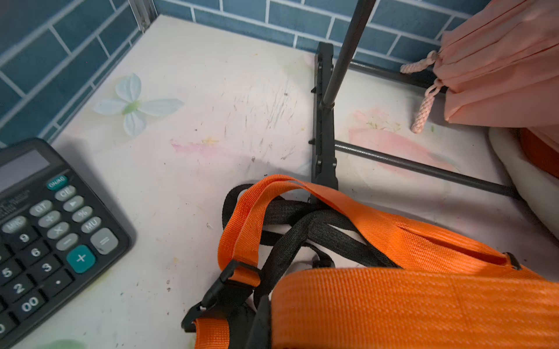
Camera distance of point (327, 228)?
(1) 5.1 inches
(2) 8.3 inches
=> (2) 8.3 inches
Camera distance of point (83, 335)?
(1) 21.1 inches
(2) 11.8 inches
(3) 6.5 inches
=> (3) 6.5 inches
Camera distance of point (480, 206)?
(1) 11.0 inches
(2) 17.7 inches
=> (1) 11.0 inches
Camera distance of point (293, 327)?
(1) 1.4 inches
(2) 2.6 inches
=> (2) 2.6 inches
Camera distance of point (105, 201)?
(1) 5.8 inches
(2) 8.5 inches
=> (2) 8.5 inches
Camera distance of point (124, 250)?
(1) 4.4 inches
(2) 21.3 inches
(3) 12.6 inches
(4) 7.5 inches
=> (4) 7.5 inches
